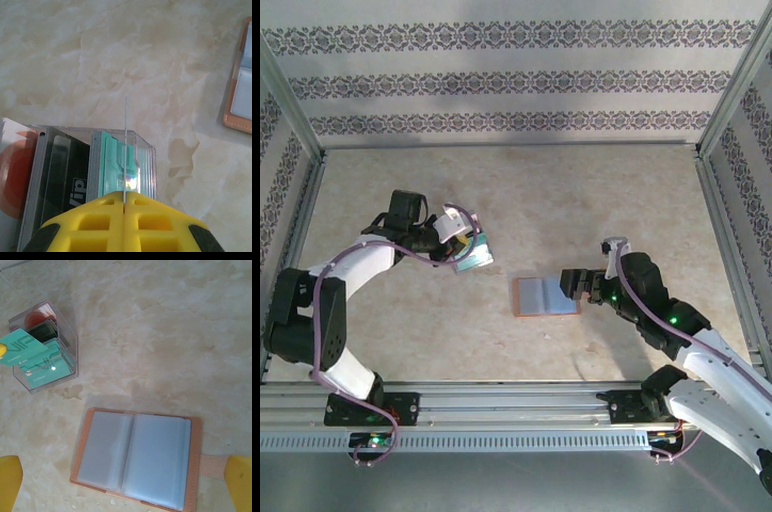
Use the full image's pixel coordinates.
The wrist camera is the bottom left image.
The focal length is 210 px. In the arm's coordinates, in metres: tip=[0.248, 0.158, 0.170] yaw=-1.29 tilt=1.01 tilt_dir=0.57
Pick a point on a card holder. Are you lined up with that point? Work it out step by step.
Card holder: pixel (138, 457)
Spot straight below the gripper: (183, 484)
Error right in the picture ≈ -0.048 m
Error up in the picture ≈ 0.032 m
Picture right, in the arm's axes = (cos(yaw), sin(yaw)) = (cos(-1.29), sin(-1.29)) = (0.277, -0.961)
Picture up, in the arm's axes = (-sin(yaw), cos(yaw)) = (0.961, 0.277)
Move = error right × picture right + error up × picture up = -0.048 × (0.277, -0.961) + 0.032 × (0.961, 0.277) = (0.017, 0.055) m
New position = tip + move = (0.248, 0.158) + (0.017, 0.055) = (0.265, 0.213) m
Length of the move = √(0.017² + 0.055²) = 0.058 m
Lined up (within 0.02 m)? 0.058 ≥ 0.02, so no
